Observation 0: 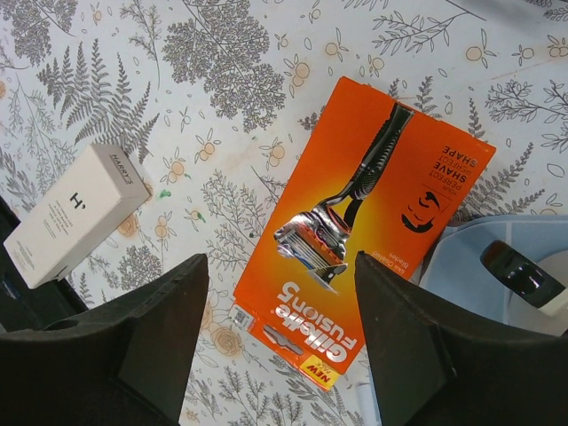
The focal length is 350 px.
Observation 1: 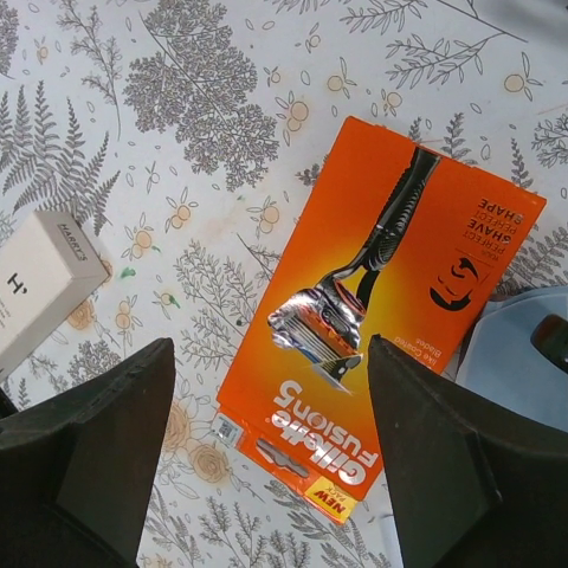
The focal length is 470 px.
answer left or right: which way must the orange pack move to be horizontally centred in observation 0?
left

